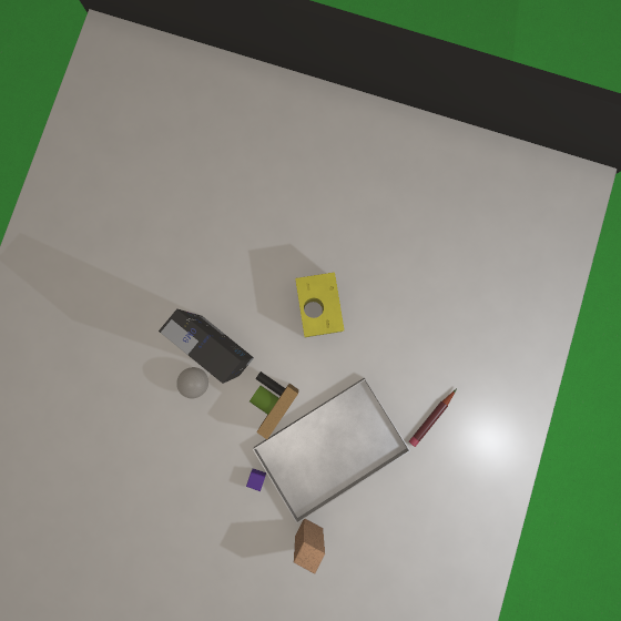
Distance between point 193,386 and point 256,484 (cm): 21.0 centimeters
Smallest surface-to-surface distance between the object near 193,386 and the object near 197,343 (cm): 3.0 centimeters
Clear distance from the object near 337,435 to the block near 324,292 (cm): 9.7 centimeters
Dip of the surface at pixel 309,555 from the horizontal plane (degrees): 0°
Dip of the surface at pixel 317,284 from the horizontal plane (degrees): 0°
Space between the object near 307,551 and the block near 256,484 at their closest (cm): 9.6 centimeters
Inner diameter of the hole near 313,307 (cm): 3.6 centimeters
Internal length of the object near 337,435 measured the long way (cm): 24.0 centimeters
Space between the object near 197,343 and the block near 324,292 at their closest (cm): 10.3 centimeters
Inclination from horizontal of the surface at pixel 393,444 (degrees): 0°
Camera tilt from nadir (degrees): 5°
